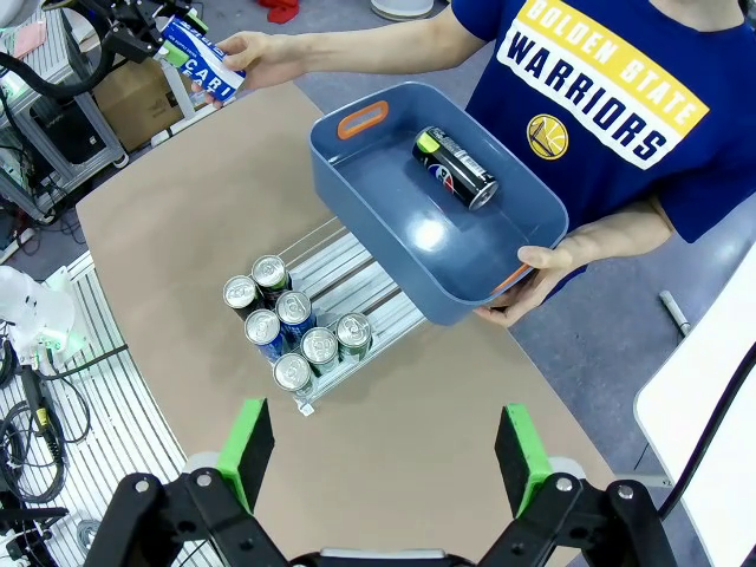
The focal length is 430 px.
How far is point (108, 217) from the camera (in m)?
0.789
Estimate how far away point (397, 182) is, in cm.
54.4
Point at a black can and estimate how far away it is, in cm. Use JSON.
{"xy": [447, 162], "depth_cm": 50.9}
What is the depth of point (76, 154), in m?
1.604
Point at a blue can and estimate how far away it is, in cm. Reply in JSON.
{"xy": [264, 333], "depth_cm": 58.3}
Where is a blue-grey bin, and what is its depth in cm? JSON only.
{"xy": [450, 254], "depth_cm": 51.6}
